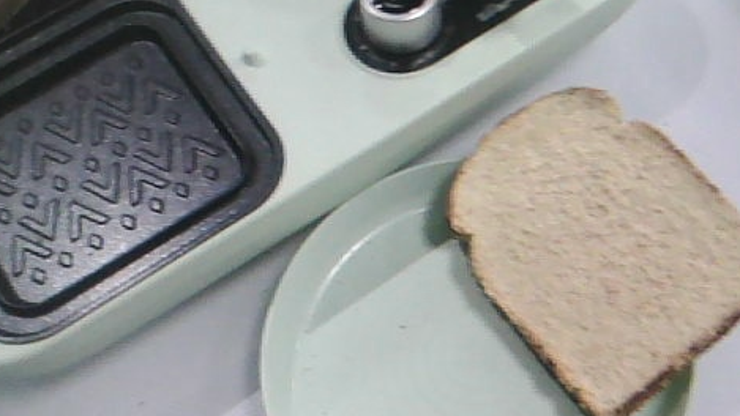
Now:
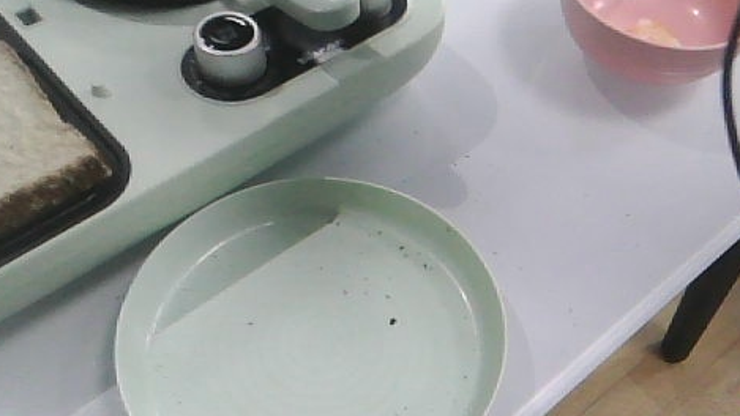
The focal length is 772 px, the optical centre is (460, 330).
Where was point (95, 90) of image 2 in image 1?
[248, 58]
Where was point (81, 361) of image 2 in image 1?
[228, 357]
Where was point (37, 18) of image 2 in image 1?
out of view
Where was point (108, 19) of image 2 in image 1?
out of view
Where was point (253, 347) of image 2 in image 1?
[406, 358]
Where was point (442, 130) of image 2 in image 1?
[637, 88]
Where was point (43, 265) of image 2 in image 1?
[191, 271]
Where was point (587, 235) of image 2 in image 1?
out of view
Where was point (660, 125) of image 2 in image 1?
out of view
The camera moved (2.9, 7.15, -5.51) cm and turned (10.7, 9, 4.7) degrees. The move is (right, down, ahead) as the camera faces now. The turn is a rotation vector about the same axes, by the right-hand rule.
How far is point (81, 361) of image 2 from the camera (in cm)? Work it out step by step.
In image 1: (228, 357)
Lens distortion: small
With the camera's turn undone = (228, 357) rotated by (-10.7, -9, -4.7) degrees = (89, 537)
Disparity in y = 537 − 361 = 176 px
Pixels from centre = 537 − 330 = 207 px
Depth = (focal length × move down − pixels from centre × move ahead) / disparity = (772 × 7.15 − 207 × (-5.51)) / 176 = (5519.8 − (-1140.57)) / 176 = 6660.37 / 176 = 37.8 cm
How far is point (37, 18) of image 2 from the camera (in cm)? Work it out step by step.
In image 1: out of view, so can't triangulate
Estimated depth ≈ 40.4 cm
